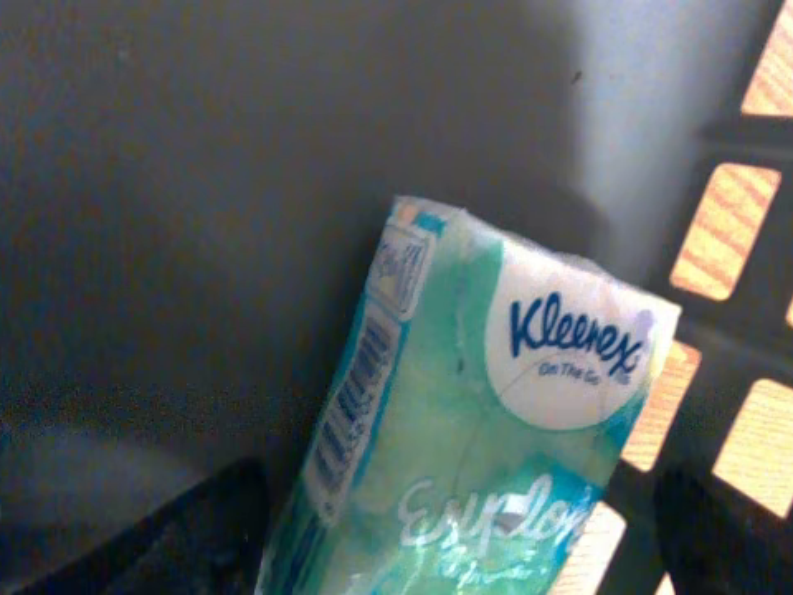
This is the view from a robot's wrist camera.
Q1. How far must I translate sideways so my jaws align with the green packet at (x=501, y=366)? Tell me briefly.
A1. I'd say 8mm to the right.

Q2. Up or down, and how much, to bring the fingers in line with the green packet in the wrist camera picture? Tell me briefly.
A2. Shift 29mm up to line up.

